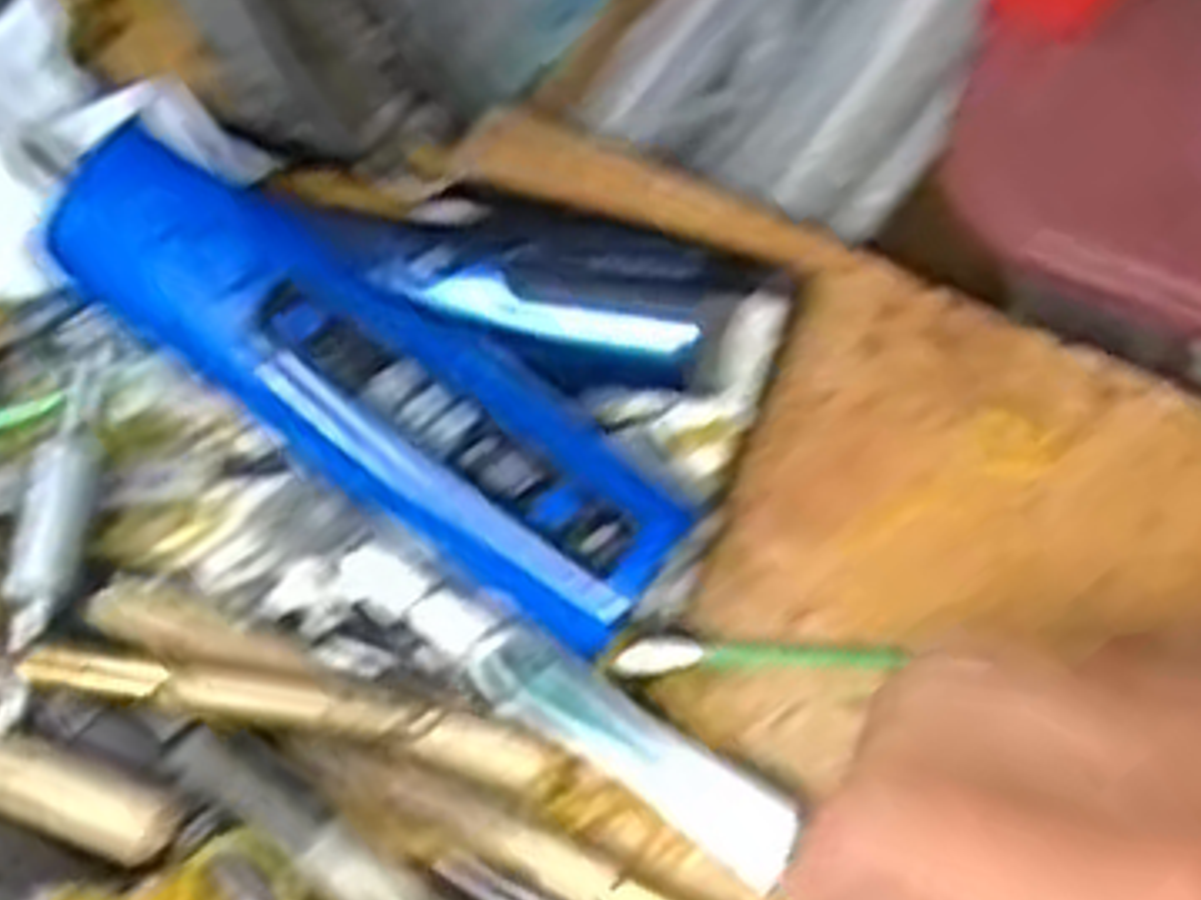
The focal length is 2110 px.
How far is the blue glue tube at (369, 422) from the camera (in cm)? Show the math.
Edge pixels: (73, 166), (652, 590)
Real size ≈ 13.1 cm
Size in pixels = √((652 − 73)² + (590 − 166)²) = 718 px
Depth = focal length × real size / size in pixels = 2110 × 13.1 / 718 = 38.5 cm
